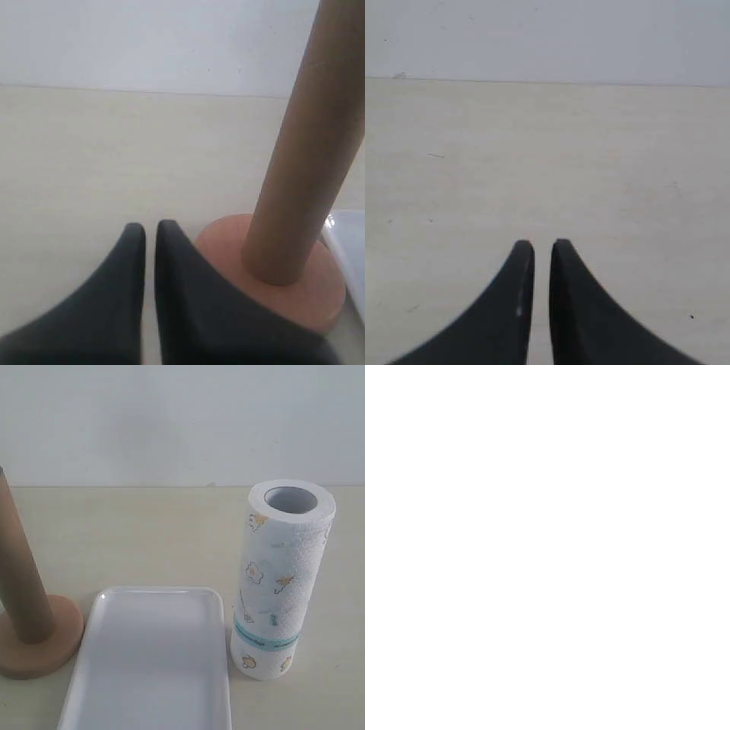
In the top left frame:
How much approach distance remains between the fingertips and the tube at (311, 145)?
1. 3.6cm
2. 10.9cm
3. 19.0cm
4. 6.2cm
2
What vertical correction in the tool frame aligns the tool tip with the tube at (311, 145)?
0.6cm up.
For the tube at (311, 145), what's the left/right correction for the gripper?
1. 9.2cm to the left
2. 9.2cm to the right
2
